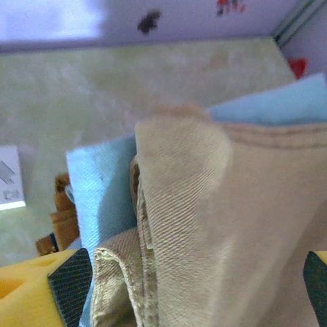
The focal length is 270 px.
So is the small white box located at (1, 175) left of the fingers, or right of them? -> Left
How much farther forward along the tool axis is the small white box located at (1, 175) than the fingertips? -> About 0.123 m
